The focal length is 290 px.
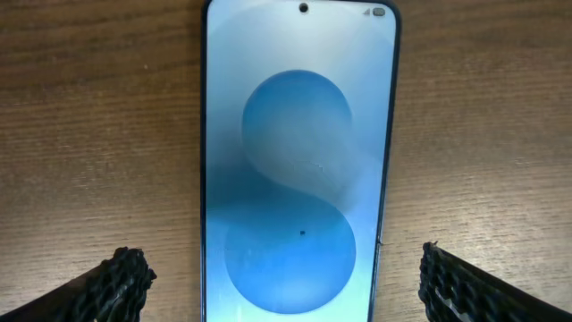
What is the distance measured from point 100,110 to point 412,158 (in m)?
0.135

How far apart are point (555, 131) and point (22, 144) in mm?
232

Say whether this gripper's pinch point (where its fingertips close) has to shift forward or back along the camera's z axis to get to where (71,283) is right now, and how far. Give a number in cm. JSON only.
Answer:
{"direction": "back", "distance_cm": 2.8}

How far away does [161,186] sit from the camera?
124 mm

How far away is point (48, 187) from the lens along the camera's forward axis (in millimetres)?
122

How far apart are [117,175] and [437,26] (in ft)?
0.491

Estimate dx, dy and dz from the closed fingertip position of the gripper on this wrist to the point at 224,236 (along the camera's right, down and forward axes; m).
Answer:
(-0.025, -0.002, 0.026)

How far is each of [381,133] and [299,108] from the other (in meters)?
0.035

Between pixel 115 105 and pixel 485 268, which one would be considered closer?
pixel 115 105

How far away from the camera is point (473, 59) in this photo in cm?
12.4

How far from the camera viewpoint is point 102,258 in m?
0.127

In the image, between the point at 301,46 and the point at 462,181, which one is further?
the point at 462,181

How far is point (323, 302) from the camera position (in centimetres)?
12.8

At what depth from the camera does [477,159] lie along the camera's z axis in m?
0.131

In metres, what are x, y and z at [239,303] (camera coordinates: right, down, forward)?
(-0.020, 0.062, 0.126)

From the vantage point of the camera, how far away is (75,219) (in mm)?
124

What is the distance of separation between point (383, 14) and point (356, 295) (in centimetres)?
11.8

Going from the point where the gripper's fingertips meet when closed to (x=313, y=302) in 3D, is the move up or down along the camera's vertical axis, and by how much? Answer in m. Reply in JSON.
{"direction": "down", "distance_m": 0.029}

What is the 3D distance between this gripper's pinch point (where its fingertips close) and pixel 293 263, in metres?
0.031

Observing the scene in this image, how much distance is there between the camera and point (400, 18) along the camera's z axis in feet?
0.393

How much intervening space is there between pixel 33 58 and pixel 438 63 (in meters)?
0.166

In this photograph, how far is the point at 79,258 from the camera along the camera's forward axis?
0.127 metres

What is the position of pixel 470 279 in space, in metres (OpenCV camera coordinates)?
(0.047, 0.030, 0.074)

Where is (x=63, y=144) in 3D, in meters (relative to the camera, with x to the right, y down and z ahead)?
(-0.093, -0.007, 0.120)

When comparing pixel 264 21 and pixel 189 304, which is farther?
pixel 189 304
